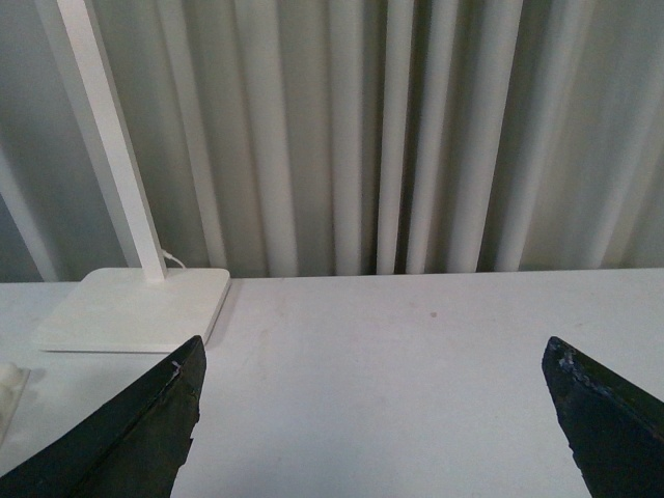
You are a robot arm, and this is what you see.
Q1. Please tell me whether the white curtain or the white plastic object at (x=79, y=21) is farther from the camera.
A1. The white curtain.

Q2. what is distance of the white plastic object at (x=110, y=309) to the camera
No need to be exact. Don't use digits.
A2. Fifty-three centimetres.

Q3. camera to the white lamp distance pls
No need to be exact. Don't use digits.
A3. Fifty-three centimetres.

